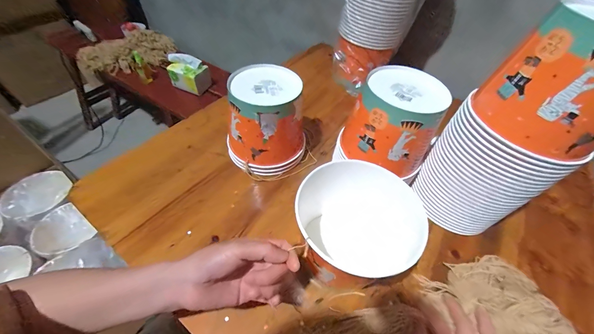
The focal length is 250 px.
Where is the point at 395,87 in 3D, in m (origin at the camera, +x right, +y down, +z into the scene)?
(0.159, -0.128, 0.402)

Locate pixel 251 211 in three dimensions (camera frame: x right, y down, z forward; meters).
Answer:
(-0.084, 0.082, 0.462)

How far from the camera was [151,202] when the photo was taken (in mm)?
459

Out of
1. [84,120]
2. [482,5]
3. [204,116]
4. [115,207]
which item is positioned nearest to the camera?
[115,207]

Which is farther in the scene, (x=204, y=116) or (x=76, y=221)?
(x=76, y=221)

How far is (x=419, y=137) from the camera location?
38.7 centimetres

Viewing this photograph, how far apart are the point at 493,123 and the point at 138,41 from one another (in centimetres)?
135.7

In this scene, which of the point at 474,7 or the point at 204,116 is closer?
the point at 204,116

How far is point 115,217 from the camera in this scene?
1.442 ft

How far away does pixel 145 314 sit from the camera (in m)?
0.265

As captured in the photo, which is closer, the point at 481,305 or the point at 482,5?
the point at 481,305

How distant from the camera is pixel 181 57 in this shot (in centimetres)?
91.9

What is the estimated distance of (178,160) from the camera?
52.0 cm

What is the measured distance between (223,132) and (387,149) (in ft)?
1.165

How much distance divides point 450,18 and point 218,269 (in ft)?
2.819

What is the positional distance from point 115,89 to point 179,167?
1.147m

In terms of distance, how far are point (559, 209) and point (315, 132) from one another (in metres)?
0.528

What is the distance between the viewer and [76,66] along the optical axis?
3.903ft

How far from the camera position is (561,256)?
1.490 feet

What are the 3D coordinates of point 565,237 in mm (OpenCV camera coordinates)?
(516, 135, 479)

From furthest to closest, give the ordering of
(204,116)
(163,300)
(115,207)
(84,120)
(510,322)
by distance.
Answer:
1. (84,120)
2. (204,116)
3. (115,207)
4. (510,322)
5. (163,300)

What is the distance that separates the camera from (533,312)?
12.88 inches

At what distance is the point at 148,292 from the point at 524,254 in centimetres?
59.2
